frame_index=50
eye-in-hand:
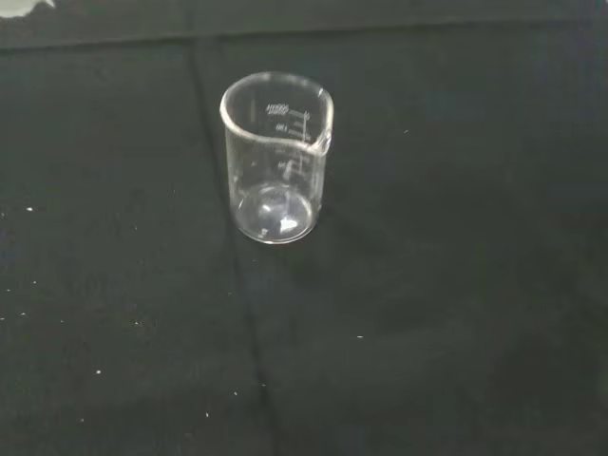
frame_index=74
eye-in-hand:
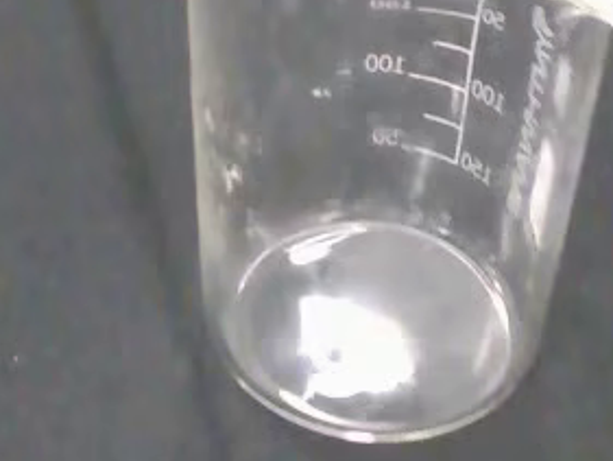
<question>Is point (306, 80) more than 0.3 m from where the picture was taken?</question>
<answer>No</answer>
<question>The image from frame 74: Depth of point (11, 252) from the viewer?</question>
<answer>Around 0.264 m</answer>
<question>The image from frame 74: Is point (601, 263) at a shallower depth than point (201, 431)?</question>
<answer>No</answer>
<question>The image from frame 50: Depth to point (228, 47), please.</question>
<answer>Around 0.551 m</answer>
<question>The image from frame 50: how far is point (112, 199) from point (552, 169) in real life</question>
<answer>Around 0.343 m</answer>
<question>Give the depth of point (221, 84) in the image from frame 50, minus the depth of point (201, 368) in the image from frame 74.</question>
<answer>0.269 m</answer>
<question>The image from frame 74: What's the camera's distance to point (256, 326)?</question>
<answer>Around 0.231 m</answer>
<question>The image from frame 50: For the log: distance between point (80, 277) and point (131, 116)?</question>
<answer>Around 0.162 m</answer>
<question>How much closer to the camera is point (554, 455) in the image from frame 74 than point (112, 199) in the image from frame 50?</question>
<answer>0.184 m</answer>
